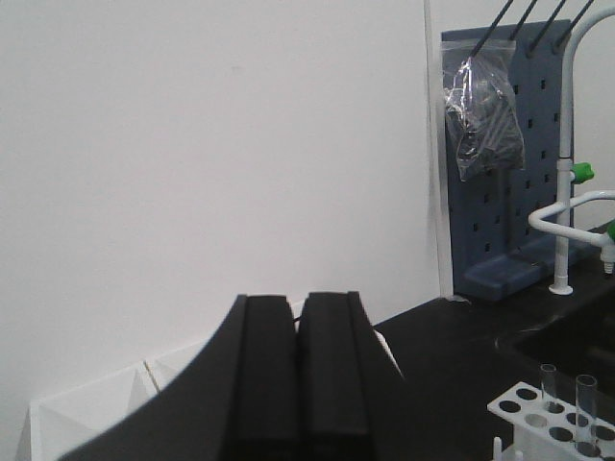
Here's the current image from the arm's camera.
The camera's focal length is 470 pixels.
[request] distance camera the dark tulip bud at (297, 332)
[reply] no dark tulip bud in view
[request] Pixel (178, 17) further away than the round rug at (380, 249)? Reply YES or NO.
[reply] no round rug in view
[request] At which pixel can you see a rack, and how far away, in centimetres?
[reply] (514, 412), 55.6 cm
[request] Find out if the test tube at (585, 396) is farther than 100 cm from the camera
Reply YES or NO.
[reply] NO
